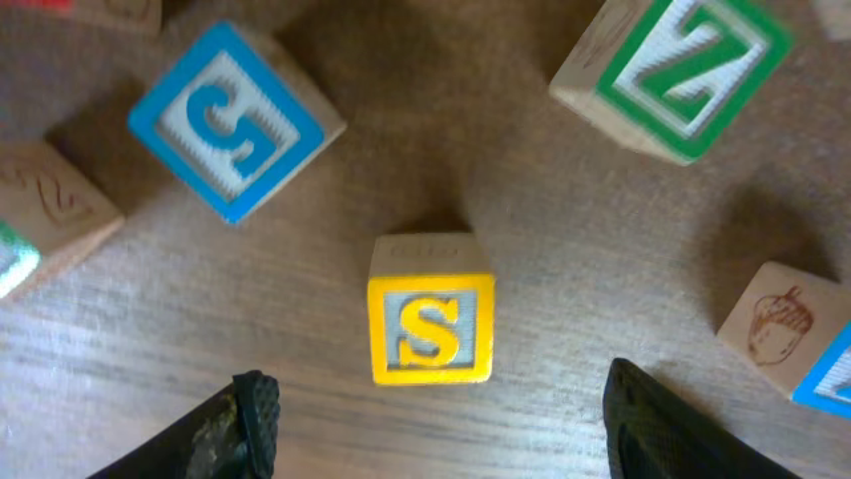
Please identify which of the block at <234, 119> and the wooden cube at <787, 325> is closest to the gripper fingertips. -> The block.
